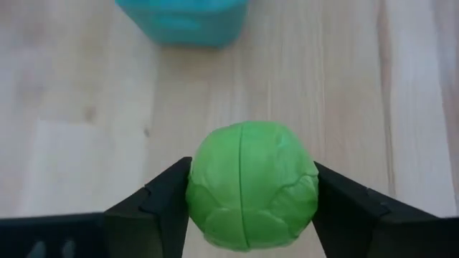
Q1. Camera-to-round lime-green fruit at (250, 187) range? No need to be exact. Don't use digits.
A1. eight centimetres

